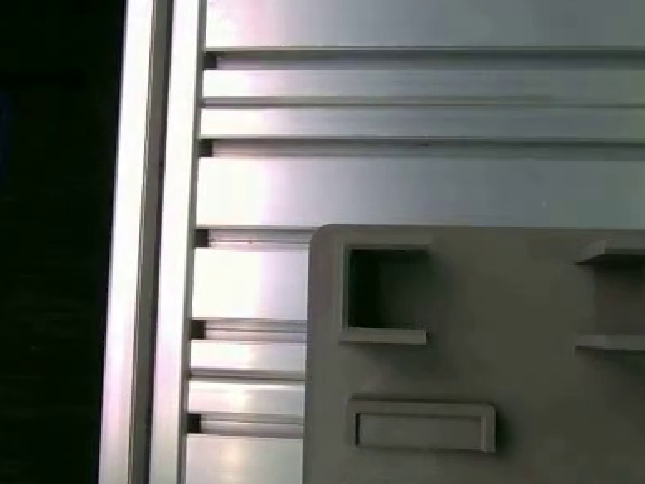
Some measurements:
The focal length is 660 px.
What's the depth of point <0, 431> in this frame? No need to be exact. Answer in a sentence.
The depth is 115cm.
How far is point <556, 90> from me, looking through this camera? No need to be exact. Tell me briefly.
About 28cm from the camera.
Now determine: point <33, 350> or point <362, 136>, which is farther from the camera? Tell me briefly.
Point <33, 350>, by depth.
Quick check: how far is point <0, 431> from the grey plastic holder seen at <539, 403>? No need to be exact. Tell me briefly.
Approximately 114cm.
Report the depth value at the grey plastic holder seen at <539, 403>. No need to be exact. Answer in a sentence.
It's 26cm away.
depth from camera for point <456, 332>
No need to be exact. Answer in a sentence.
It's roughly 26cm from the lens.
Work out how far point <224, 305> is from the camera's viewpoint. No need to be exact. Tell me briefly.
Maybe 28cm.
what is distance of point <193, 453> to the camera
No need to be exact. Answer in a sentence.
It's 28cm away.
